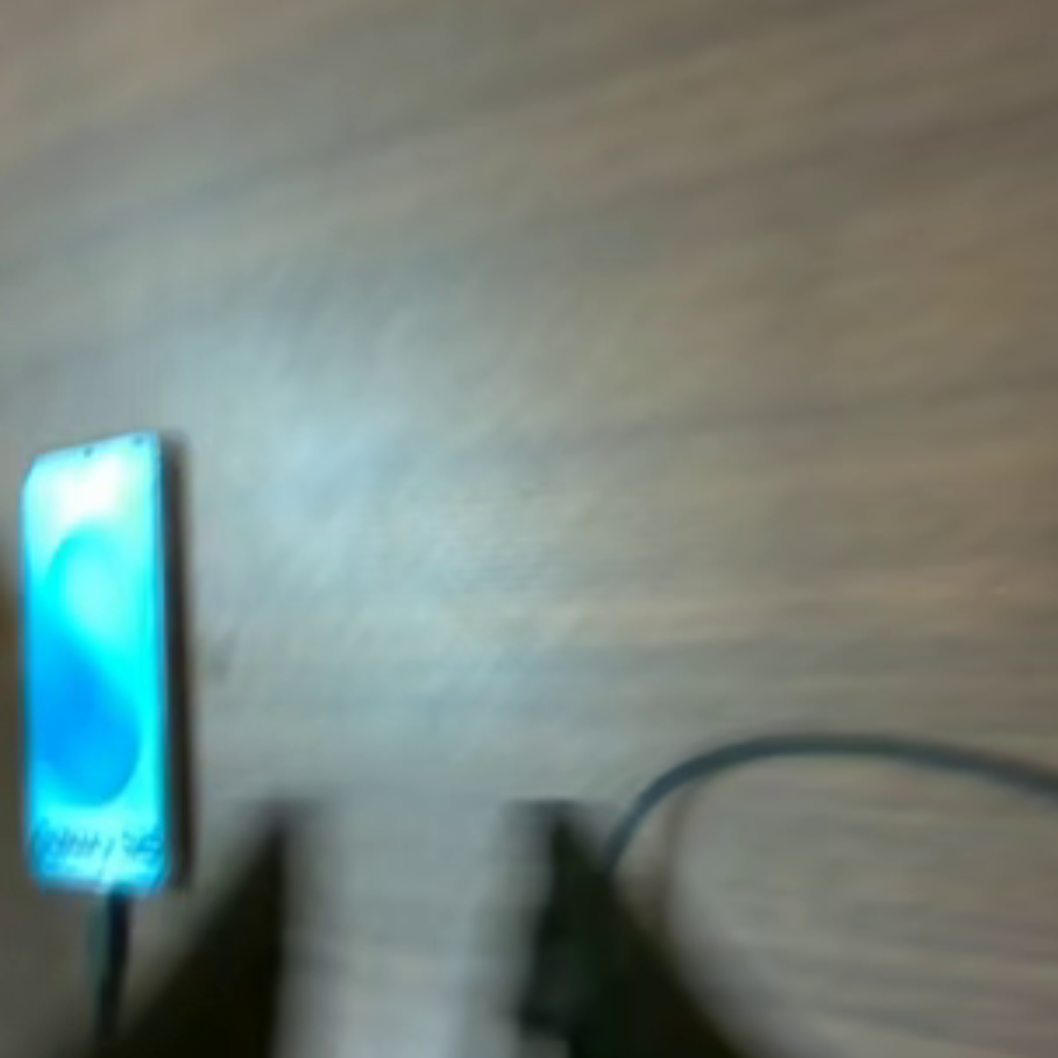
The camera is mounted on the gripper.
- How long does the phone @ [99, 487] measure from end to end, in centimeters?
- I make the phone @ [99, 487] about 14.7 centimeters.
